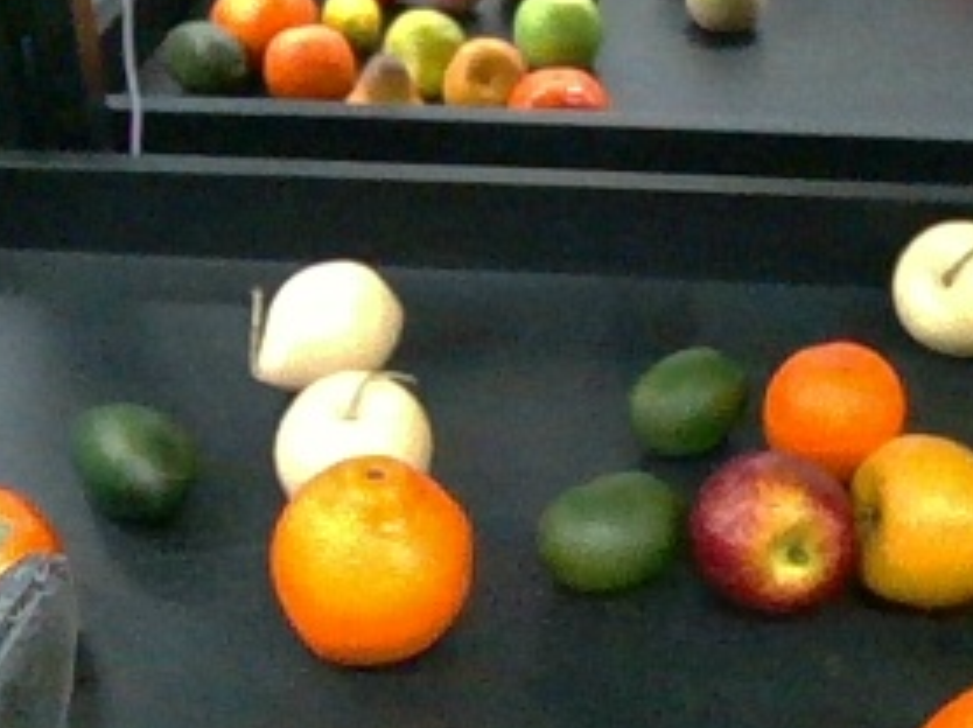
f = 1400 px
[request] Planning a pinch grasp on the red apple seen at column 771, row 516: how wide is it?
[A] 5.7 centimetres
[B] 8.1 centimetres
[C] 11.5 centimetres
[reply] [B]
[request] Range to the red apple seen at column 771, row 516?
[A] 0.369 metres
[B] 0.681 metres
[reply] [B]
